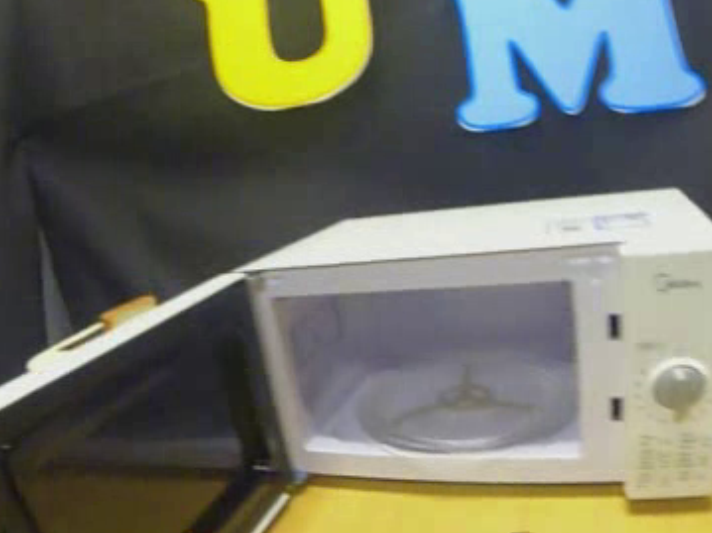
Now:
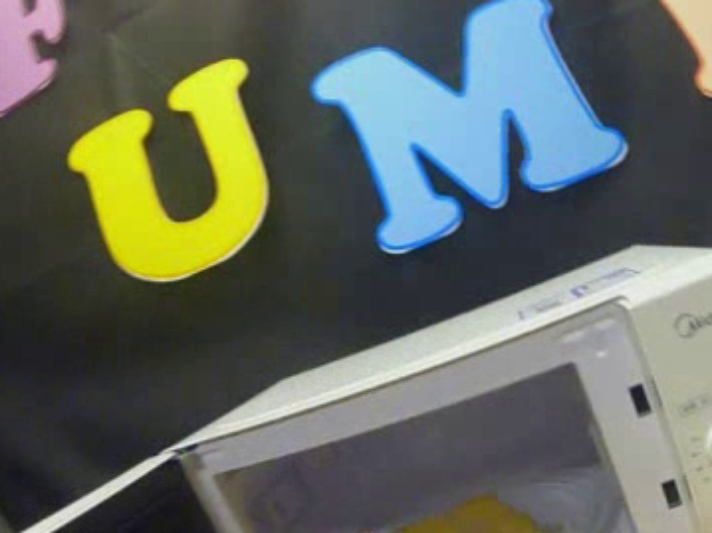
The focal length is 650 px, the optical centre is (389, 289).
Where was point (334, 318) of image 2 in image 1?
[405, 174]
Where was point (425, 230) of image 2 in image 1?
[501, 118]
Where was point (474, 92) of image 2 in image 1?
[579, 8]
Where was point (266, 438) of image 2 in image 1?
[320, 277]
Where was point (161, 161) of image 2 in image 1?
[278, 5]
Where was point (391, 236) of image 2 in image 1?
[471, 115]
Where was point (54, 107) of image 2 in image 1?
out of view
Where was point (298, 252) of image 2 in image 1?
[386, 109]
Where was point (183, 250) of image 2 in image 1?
[283, 86]
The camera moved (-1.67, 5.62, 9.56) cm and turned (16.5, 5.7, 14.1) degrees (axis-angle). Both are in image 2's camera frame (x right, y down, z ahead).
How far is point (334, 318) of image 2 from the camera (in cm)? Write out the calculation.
Match in image 1: (405, 174)
Lens distortion: too large to triangulate
Estimated depth ≈ 82.9 cm
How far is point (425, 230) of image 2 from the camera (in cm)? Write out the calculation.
Match in image 1: (501, 118)
Lens distortion: too large to triangulate
Estimated depth ≈ 80.6 cm
